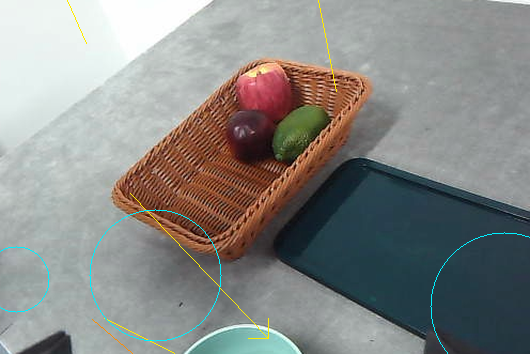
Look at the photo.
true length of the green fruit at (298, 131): 7.6 centimetres
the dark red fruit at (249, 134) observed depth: 56.2 centimetres
